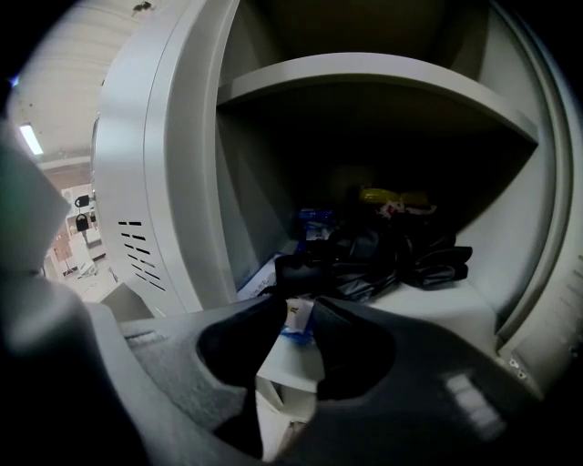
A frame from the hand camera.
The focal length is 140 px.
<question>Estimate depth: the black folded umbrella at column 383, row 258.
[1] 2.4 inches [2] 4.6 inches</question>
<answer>2</answer>
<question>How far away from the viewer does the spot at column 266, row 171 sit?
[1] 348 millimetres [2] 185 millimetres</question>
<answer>2</answer>
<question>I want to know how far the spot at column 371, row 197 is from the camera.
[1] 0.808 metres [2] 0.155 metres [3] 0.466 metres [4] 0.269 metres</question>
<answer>4</answer>
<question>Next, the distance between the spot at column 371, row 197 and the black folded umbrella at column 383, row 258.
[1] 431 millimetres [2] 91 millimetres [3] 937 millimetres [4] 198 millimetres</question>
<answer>4</answer>
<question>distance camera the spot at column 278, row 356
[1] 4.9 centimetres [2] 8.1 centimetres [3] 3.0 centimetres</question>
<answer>2</answer>
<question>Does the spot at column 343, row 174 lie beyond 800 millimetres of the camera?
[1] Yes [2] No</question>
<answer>2</answer>
